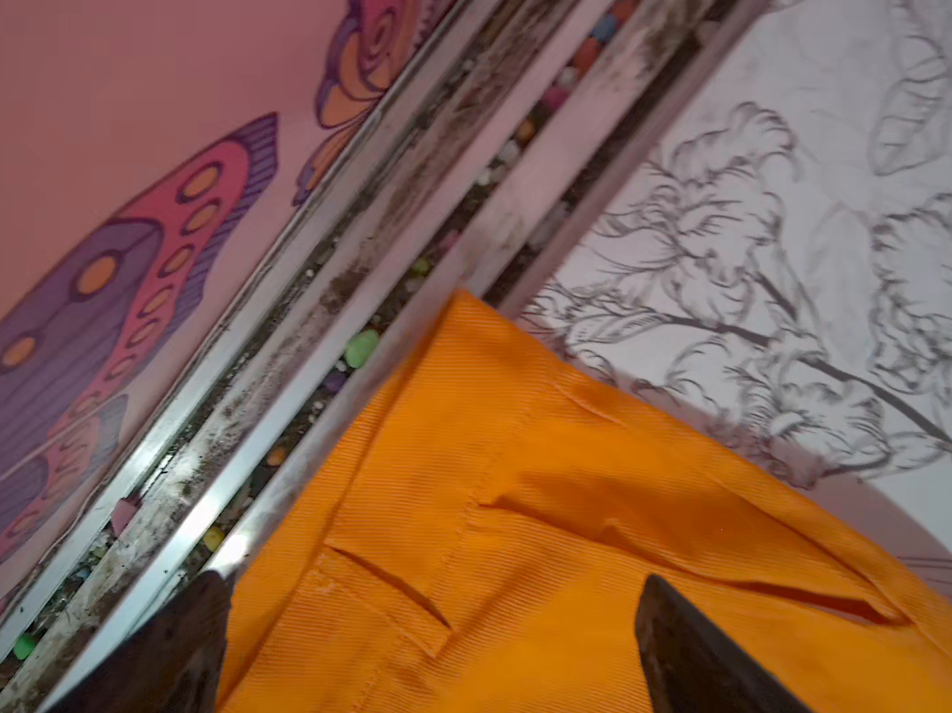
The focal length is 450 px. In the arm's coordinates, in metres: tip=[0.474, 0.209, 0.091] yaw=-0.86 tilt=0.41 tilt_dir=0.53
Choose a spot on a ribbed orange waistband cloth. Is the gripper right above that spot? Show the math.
Ribbed orange waistband cloth: pixel (435, 605)
Where the gripper would land: (419, 478)
Offset right in the image ~ 0.006 m
Offset up in the image ~ -0.046 m
Image right, in the arm's axes = (cos(yaw), sin(yaw)) = (cos(-0.86), sin(-0.86)) = (0.652, -0.758)
Image up, in the arm's axes = (-sin(yaw), cos(yaw)) = (0.758, 0.652)
Move = offset right * image right + offset up * image up = 0.006 * (0.652, -0.758) + (-0.046) * (0.758, 0.652) = (-0.031, -0.035) m
Goal = tip + move = (0.474, 0.209) + (-0.031, -0.035) = (0.443, 0.174) m
Length of the move = sqrt((-0.031)**2 + (-0.035)**2) = 0.047 m
Lined up (within 0.02 m)? 0.047 >= 0.02, so no
